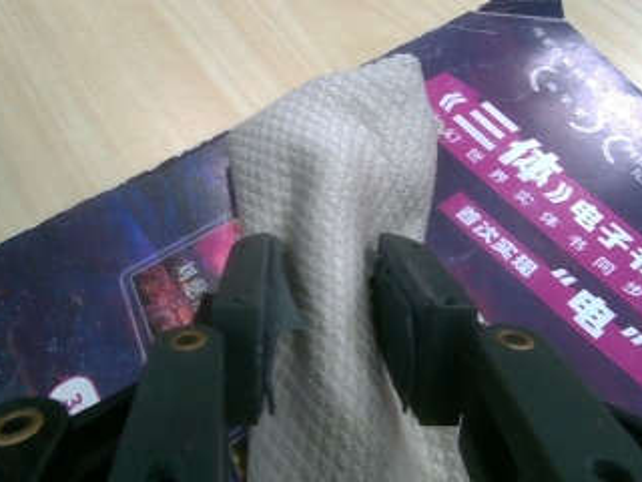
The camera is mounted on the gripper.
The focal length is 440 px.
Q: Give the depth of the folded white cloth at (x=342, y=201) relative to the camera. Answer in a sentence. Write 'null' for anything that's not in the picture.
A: The range from the camera to the folded white cloth at (x=342, y=201) is 9.3 centimetres.
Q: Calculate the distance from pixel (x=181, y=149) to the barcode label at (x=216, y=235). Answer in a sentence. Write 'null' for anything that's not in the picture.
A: null
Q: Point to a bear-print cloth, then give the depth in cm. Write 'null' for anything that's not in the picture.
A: null
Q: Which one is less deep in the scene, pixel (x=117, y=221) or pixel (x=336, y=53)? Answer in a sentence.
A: Of the two, pixel (x=117, y=221) and pixel (x=336, y=53), the one nearest the camera is pixel (x=117, y=221).
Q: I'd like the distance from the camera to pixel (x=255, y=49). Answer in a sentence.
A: By my estimate, pixel (x=255, y=49) is 15.9 centimetres from the camera.
